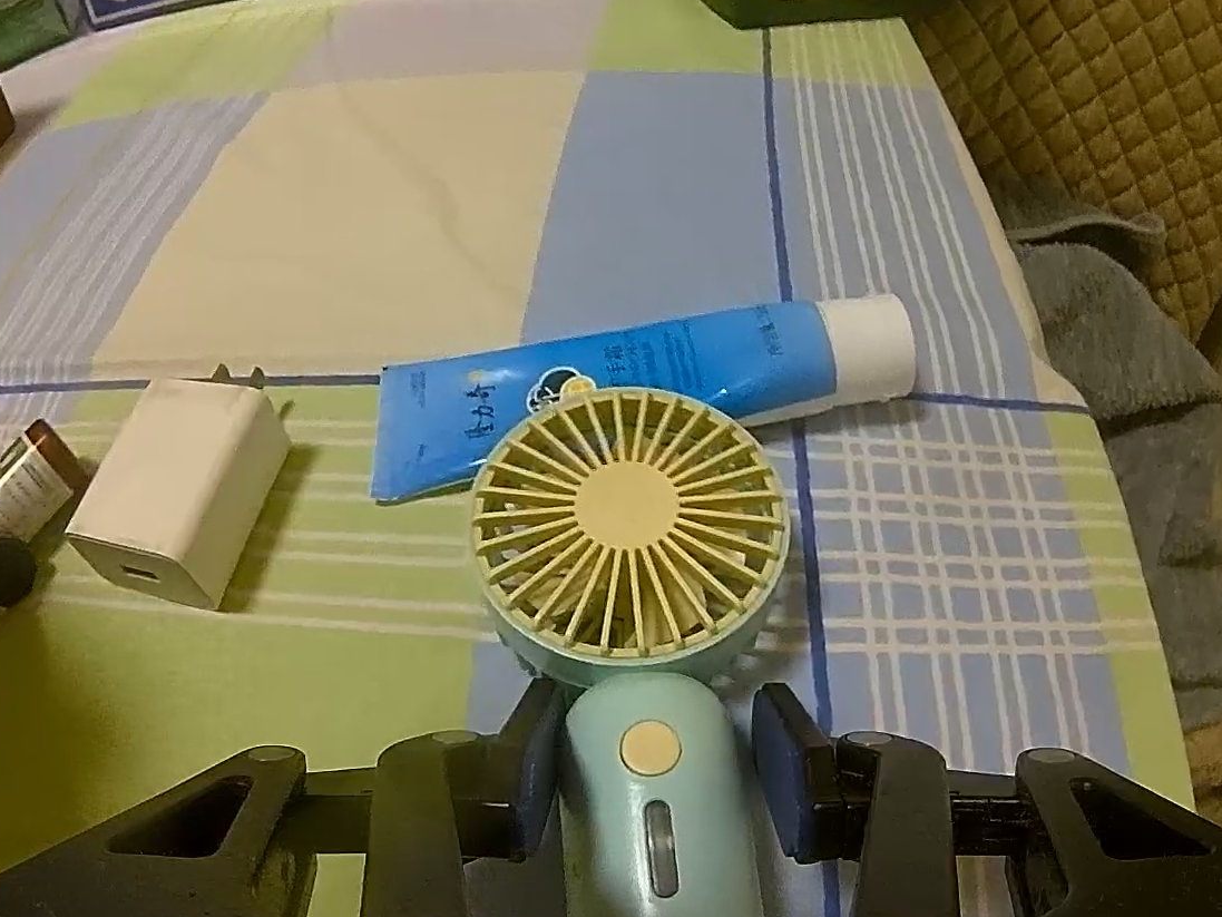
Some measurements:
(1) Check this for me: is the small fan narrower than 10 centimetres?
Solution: yes
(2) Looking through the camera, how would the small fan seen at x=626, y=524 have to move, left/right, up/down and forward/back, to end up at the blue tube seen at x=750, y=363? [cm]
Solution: right by 2.8 centimetres, up by 3.8 centimetres, forward by 5.7 centimetres
